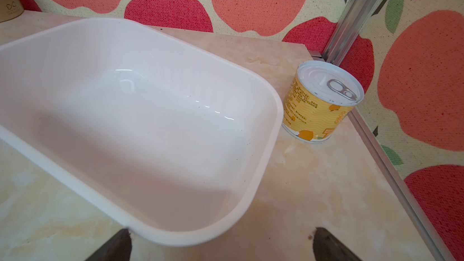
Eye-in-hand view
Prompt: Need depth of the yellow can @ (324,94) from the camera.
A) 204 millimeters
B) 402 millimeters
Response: A

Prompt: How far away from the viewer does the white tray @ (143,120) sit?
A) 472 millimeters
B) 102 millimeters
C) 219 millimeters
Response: C

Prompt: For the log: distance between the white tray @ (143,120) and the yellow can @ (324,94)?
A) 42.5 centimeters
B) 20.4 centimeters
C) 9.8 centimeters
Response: B

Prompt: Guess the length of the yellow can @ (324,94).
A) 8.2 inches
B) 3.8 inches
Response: B

